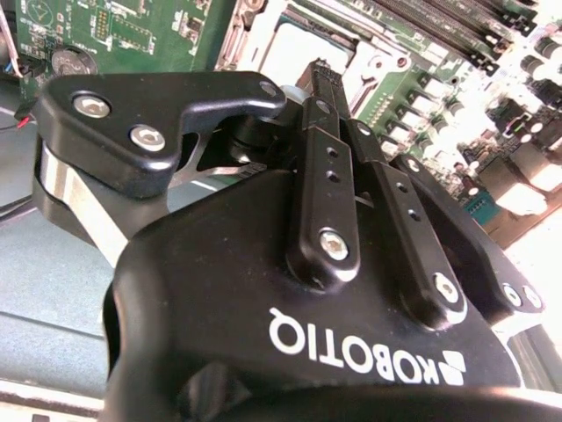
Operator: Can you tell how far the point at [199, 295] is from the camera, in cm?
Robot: 6.3 centimetres.
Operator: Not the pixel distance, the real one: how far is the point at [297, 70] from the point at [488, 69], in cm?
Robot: 9.5 centimetres.
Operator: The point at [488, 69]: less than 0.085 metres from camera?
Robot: No.
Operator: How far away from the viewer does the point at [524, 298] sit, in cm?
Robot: 10.1 centimetres.
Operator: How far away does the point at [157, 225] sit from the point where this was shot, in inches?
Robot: 2.9 inches.
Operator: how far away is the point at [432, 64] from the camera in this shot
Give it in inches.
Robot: 7.1 inches.
